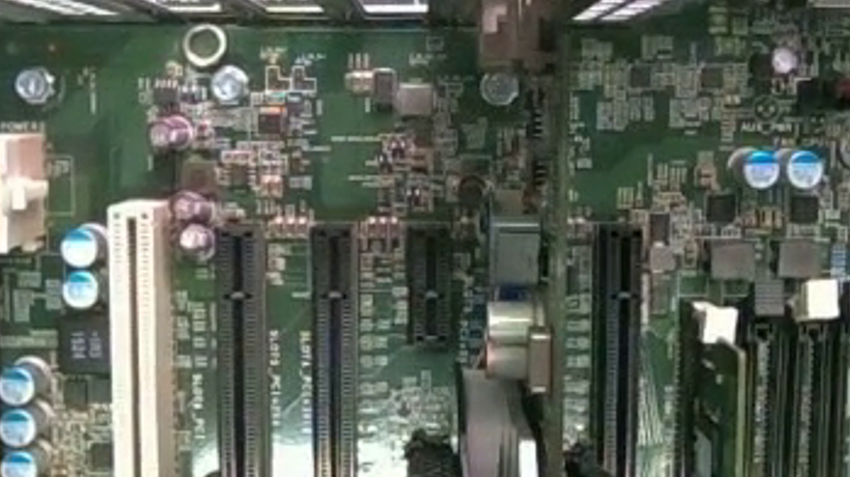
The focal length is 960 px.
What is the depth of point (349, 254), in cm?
20.9
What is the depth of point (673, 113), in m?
0.211
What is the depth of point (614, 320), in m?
0.211
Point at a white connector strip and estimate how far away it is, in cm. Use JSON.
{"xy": [137, 225], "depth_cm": 19.7}
